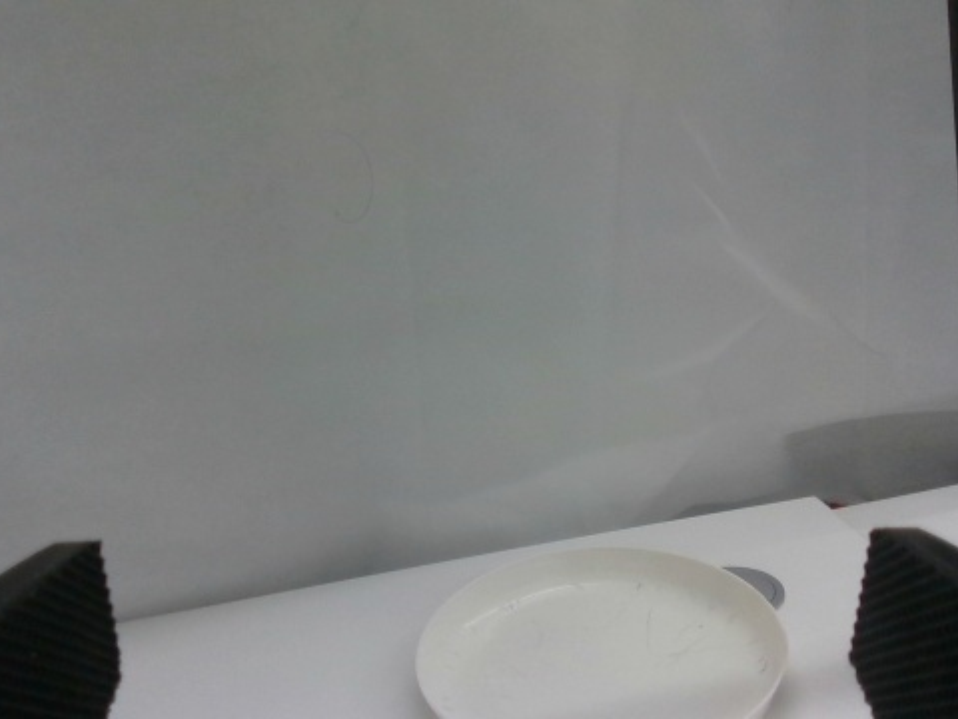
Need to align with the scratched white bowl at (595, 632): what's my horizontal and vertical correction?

That's 7.2 cm to the right and 23.9 cm down.

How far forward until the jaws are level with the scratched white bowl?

Still 31.9 cm.

